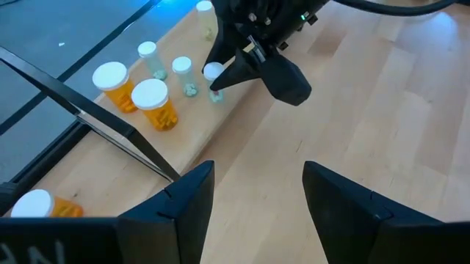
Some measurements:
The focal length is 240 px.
How far ahead of the fingertips, in the direction they point, is the orange medicine bottle at [111, 81]? Answer in a sentence.
The forward offset of the orange medicine bottle at [111, 81] from the gripper's fingertips along the approach axis is 219 millimetres.
tool tip to the white cap at [33, 205], distance please
Answer in a sentence.
The separation between the fingertips and the white cap at [33, 205] measures 311 millimetres.
In the camera on the hand, the orange medicine bottle at [111, 81] is how much up or down from the gripper center line? Answer in a sentence.
To line the gripper up with the orange medicine bottle at [111, 81] in its own frame, it must move 15 millimetres up.
In which lateral direction, left or right, does the orange medicine bottle at [111, 81] sit relative to the gripper? Answer in a sentence.
For alignment with the orange medicine bottle at [111, 81], the direction of travel is left.
